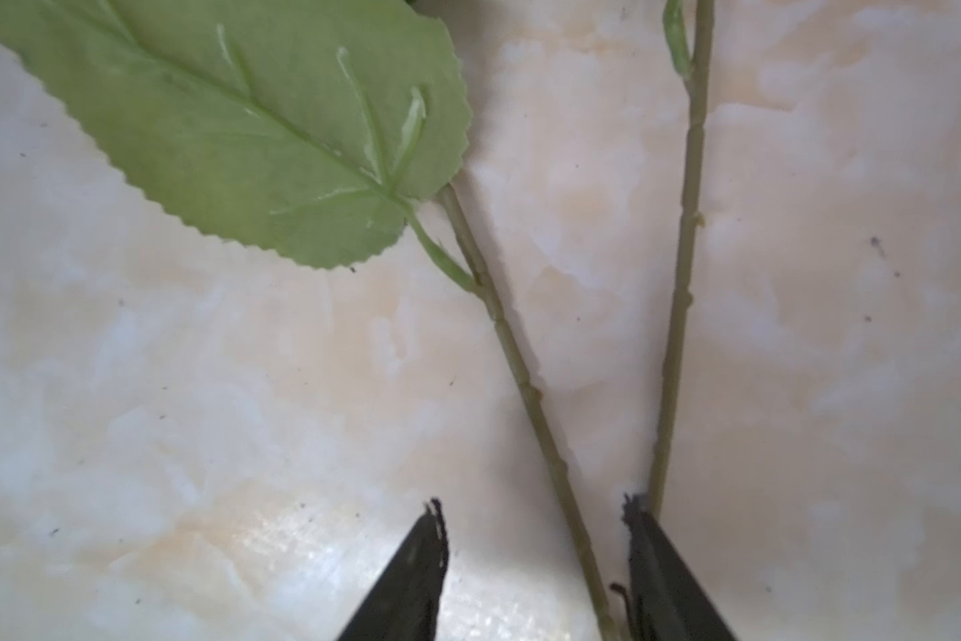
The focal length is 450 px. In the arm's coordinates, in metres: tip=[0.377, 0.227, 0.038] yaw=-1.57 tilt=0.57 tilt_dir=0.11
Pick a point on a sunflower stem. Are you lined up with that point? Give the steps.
Sunflower stem: pixel (526, 391)
Where the gripper would land: (541, 513)
Error right in the image ≈ -0.004 m
Error up in the image ≈ 0.029 m
Image right, in the arm's axes = (cos(yaw), sin(yaw)) = (cos(-1.57), sin(-1.57)) = (0.001, -1.000)
Image up, in the arm's axes = (-sin(yaw), cos(yaw)) = (1.000, 0.001)
Move = error right * image right + error up * image up = -0.004 * (0.001, -1.000) + 0.029 * (1.000, 0.001) = (0.029, 0.004) m
Goal = tip + move = (0.377, 0.227) + (0.029, 0.004) = (0.406, 0.231) m
Distance to move = sqrt(0.029^2 + 0.004^2) = 0.029 m
Lined up (within 0.02 m)? 0.029 >= 0.02, so no
